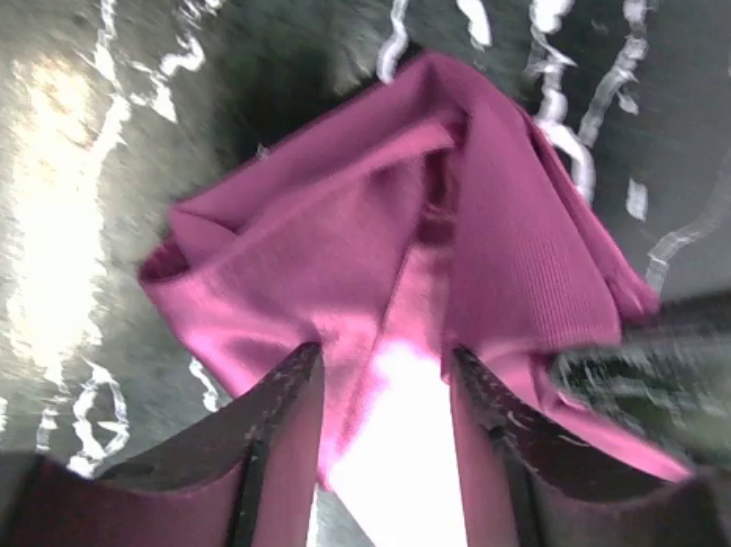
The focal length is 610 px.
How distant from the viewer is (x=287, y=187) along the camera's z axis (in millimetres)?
141

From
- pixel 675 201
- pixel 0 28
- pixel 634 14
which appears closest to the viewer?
pixel 0 28

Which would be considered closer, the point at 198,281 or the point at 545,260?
the point at 545,260

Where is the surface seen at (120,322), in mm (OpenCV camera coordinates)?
(-60, 12, 152)

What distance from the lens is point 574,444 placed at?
0.283 feet

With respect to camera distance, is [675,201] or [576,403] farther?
[675,201]

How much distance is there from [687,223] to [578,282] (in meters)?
0.09

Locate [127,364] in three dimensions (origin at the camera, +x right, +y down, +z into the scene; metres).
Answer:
(-0.060, 0.023, 0.157)

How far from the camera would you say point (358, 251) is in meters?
0.15

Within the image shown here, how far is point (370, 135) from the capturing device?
140 millimetres

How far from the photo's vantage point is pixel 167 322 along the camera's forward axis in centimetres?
14.3

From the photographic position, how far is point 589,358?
10.8cm

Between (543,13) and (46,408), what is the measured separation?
6.16 inches

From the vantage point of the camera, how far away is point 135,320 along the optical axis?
153mm

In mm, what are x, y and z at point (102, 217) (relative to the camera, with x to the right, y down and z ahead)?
(-60, -13, 142)

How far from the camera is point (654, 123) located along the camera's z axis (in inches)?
6.31

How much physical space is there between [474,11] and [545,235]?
5.9cm

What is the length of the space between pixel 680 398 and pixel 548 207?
0.141 feet

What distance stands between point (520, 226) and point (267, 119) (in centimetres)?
6.3

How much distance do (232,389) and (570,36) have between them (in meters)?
0.12

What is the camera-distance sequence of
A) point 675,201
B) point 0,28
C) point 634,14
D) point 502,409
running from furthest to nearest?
point 675,201
point 634,14
point 0,28
point 502,409

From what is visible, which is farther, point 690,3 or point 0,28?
point 690,3

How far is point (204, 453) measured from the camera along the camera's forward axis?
0.08 metres
